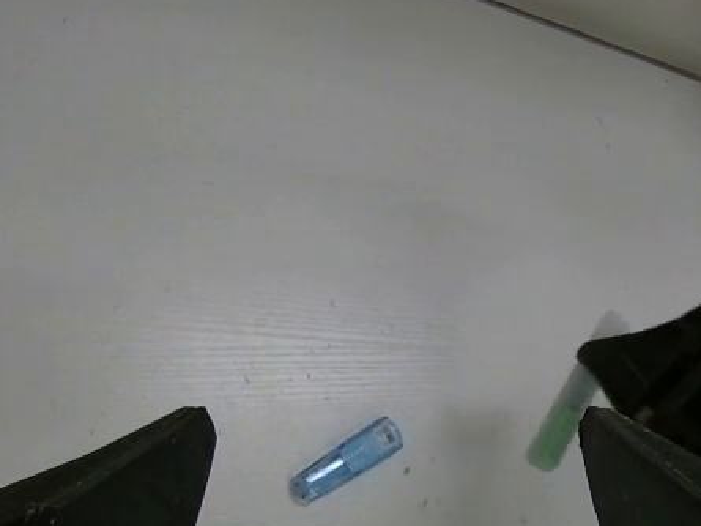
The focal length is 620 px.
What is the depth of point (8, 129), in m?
0.386
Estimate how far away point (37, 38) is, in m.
0.412
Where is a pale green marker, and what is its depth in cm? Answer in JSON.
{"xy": [558, 430], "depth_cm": 43.8}
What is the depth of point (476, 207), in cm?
56.1
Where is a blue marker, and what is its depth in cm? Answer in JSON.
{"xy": [361, 452], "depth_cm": 42.2}
